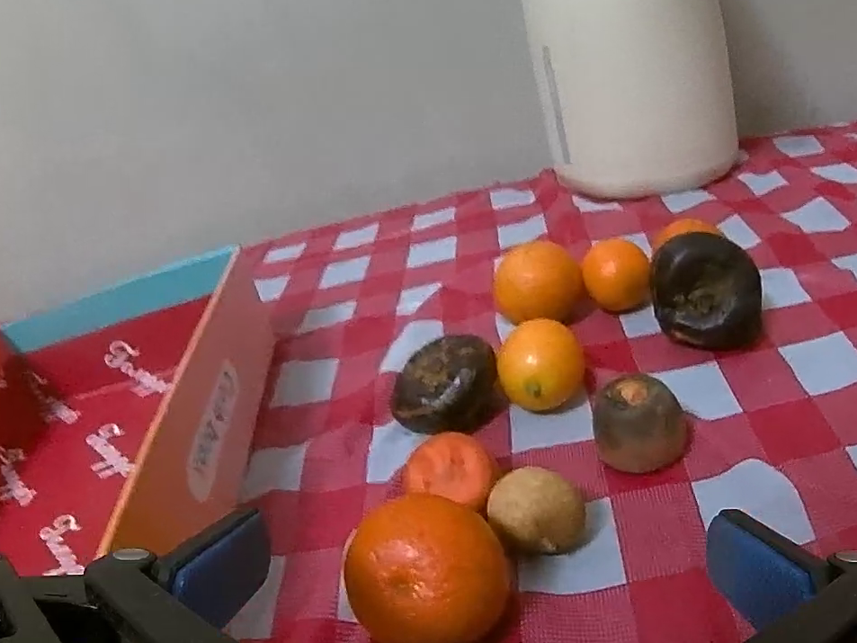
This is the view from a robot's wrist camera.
Who's farther from the camera here, the tall cream thermos jug or the tan round fruit at (536, 510)? Tell me briefly.

The more distant is the tall cream thermos jug.

open gripper how much for the grey-brown fruit at (638, 424)? Tell me briefly.

Somewhere near 2.9 cm.

Which one's nearer, the large orange or the open red cardboard box? Tell me briefly.

The large orange is closest.

Depth reading at the grey-brown fruit at (638, 424)? Tell me briefly.

Somewhere near 19.8 cm.

